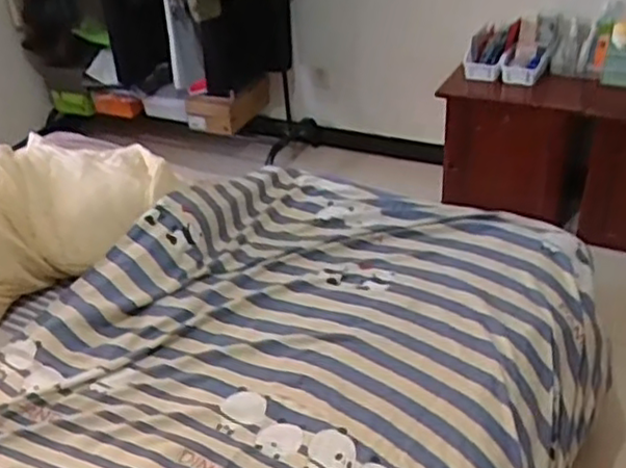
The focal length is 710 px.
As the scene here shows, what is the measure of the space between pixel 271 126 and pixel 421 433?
5.821 ft

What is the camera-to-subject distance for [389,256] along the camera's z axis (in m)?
1.628

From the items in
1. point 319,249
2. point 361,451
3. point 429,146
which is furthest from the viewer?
point 429,146

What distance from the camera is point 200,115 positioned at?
2702 mm

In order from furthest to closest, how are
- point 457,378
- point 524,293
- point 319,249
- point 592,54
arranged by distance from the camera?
point 592,54 > point 319,249 > point 524,293 > point 457,378

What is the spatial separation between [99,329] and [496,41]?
4.217 ft

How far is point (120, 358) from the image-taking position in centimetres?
142.8

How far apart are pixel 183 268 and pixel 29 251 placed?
1.168 ft

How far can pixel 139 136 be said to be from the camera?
9.429ft

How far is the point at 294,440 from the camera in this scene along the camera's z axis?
1.244 m

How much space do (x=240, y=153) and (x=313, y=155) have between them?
33.5 cm

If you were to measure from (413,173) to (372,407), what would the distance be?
1542mm

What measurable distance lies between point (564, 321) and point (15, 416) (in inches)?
42.96

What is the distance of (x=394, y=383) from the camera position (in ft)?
4.404

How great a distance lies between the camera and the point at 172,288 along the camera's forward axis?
5.182ft

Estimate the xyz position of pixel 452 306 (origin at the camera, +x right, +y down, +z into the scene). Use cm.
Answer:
(28.8, 15.0, 147.5)

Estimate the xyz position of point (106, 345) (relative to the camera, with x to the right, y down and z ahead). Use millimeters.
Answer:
(-431, 233, 1451)

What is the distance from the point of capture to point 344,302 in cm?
151.8

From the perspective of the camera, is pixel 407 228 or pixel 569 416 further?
pixel 407 228

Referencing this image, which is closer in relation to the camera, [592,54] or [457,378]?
[457,378]

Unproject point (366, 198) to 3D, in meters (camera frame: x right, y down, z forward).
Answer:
(0.135, -0.090, 1.809)

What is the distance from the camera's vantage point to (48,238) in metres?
1.603

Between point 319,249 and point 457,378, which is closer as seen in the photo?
point 457,378
